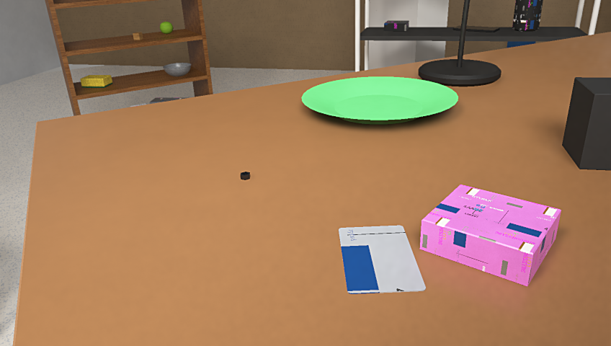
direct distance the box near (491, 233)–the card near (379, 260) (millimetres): 82
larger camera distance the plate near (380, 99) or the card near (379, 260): plate
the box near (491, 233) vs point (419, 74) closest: box near (491, 233)
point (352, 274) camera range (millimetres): 354
